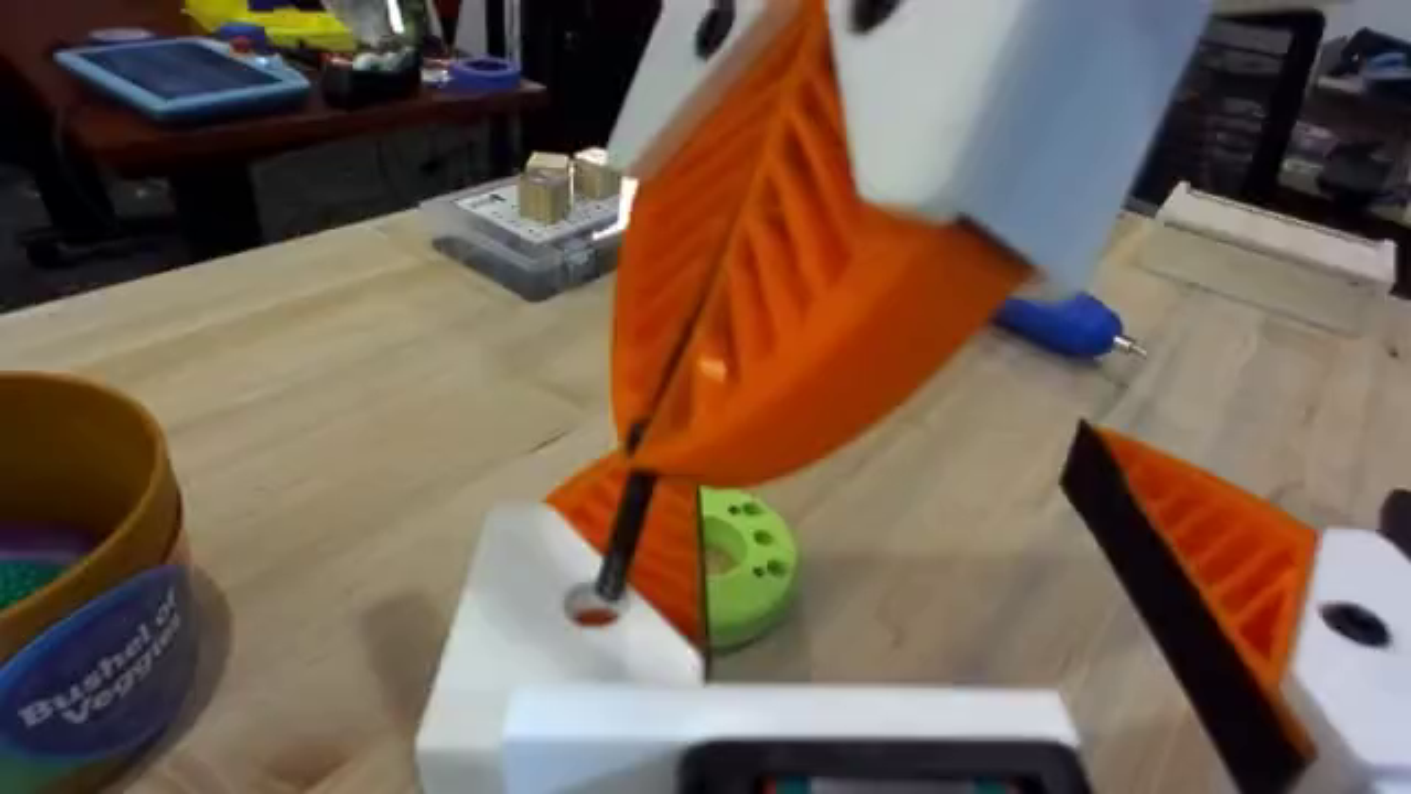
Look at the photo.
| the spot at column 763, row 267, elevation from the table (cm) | 23.6 |
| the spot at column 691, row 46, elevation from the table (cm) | 25.4 |
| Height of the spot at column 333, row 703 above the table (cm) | 0.0 |
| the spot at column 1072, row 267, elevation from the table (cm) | 24.5 |
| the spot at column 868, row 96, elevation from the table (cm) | 26.0 |
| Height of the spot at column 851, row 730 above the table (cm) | 22.5 |
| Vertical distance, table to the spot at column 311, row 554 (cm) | 0.0 |
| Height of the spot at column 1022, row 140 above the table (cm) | 26.0 |
